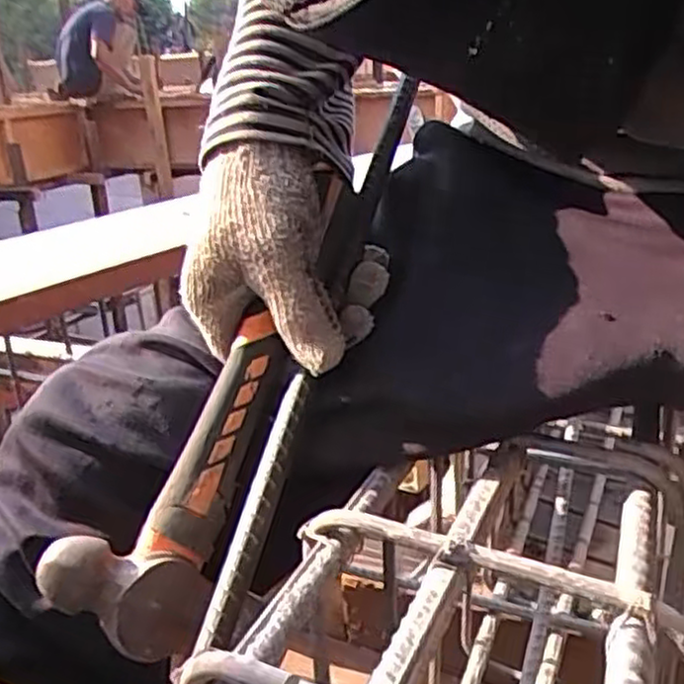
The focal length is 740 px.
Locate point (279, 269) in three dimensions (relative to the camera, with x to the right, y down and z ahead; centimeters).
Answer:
(-3.0, -3.4, 34.9)

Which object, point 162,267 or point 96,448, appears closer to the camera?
point 96,448

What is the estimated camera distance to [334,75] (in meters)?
0.396

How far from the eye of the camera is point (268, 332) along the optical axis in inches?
14.73

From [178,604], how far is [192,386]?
11.0cm

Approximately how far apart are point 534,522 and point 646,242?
584 mm

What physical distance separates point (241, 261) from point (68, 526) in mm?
162

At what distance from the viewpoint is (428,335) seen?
37.1cm

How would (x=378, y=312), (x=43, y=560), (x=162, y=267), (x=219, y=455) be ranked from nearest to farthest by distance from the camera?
(x=43, y=560) → (x=219, y=455) → (x=378, y=312) → (x=162, y=267)

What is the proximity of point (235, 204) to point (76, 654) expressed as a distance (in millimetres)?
341

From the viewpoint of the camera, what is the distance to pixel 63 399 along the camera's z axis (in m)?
0.381

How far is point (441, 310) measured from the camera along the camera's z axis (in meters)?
0.373

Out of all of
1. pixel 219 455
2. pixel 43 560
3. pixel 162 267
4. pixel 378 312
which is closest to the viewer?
pixel 43 560

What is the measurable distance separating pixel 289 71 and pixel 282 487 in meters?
0.214

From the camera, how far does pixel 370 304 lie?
15.30 inches

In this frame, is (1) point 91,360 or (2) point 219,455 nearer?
(2) point 219,455

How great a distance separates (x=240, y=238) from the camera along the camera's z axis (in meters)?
0.355

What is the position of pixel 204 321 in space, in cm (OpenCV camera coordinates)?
(-7.1, -1.0, 37.6)

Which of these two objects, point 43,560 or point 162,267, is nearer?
point 43,560

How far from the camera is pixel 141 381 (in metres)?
0.378

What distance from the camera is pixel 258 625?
26.0 centimetres

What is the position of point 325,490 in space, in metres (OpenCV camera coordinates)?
(-0.008, 0.071, 0.348)
